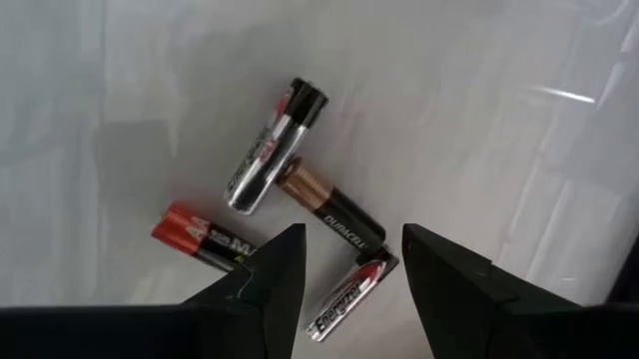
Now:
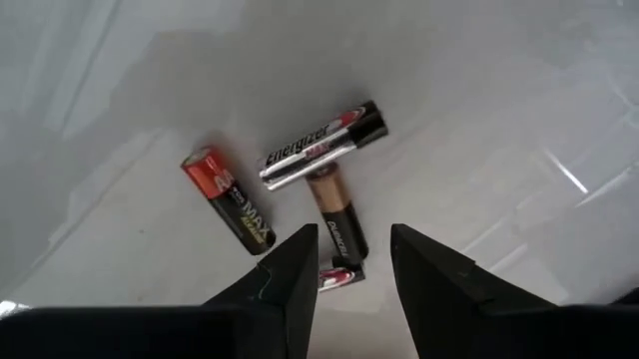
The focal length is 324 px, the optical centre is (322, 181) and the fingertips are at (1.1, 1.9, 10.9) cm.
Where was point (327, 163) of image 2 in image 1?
[290, 159]
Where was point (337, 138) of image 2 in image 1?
[284, 129]
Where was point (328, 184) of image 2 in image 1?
[301, 179]
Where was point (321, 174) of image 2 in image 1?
[288, 172]
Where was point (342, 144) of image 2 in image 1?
[293, 132]
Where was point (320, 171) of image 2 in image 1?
[286, 170]
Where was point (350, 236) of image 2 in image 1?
[358, 223]
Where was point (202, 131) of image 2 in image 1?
[156, 193]
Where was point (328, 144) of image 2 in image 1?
[277, 138]
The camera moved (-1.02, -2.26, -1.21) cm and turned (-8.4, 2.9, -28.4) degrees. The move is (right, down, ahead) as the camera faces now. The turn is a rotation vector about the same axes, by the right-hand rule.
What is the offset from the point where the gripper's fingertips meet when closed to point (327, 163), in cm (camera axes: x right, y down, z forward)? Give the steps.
Same point in image 1: (290, 159)
Lens distortion: small
Corrected for the turn = (290, 159) rotated by (8.4, -2.9, 28.4) degrees = (300, 95)
Shift in y = 95 − 163 = -68 px
Pixels from centre = 95 − 181 = -86 px
Depth = (focal length × move down − pixels from centre × move ahead) ÷ shift = (324 × (-2.26) − (-86) × (-1.21)) ÷ (-68) = (-732.24 − 104.06) ÷ (-68) = -836.3 ÷ (-68) = 12.3 cm
Right of the camera = (x − centre x) × depth ÷ focal length = (327 − 322) × 12.3 ÷ 324 = 0.2 cm
Down from the camera = (y − centre y) × depth ÷ focal length = (163 − 181) × 12.3 ÷ 324 = -0.7 cm
From the fingertips = (right, down, depth) − fingertips = (0.2, -0.7, 12.3) − (1.1, 1.9, 10.9) = (-0.9, -2.6, 1.4) cm
Between the fingers? no
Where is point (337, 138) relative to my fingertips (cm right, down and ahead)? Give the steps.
Same point in image 1: (284, 129)
Lens distortion: small
Corrected for the turn = (284, 129) rotated by (8.4, -2.9, 28.4) degrees = (309, 64)
Shift in y = 64 − 138 = -74 px
Pixels from centre = 64 − 181 = -117 px
Depth = (focal length × move down − pixels from centre × move ahead) ÷ shift = (324 × (-2.26) − (-117) × (-1.21)) ÷ (-74) = (-732.24 − 141.57) ÷ (-74) = -873.81 ÷ (-74) = 11.8 cm
Right of the camera = (x − centre x) × depth ÷ focal length = (337 − 322) × 11.8 ÷ 324 = 0.5 cm
Down from the camera = (y − centre y) × depth ÷ focal length = (138 − 181) × 11.8 ÷ 324 = -1.6 cm
From the fingertips = (right, down, depth) − fingertips = (0.5, -1.6, 11.8) − (1.1, 1.9, 10.9) = (-0.6, -3.5, 0.9) cm
Between the fingers? no
